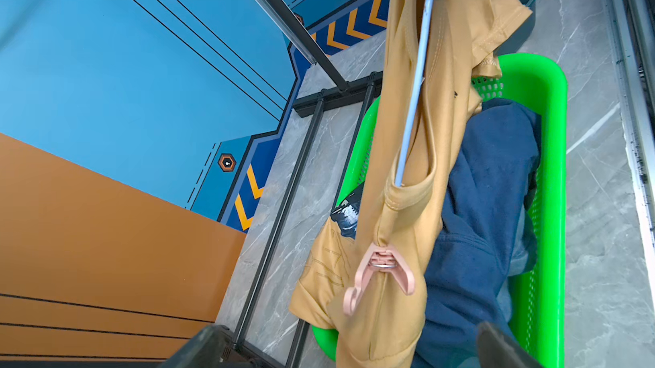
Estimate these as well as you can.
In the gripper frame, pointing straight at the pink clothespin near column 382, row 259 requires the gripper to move down.
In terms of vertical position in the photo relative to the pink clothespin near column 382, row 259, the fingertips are further down.
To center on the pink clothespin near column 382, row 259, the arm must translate right.
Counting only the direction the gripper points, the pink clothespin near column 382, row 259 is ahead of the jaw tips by 7 centimeters.
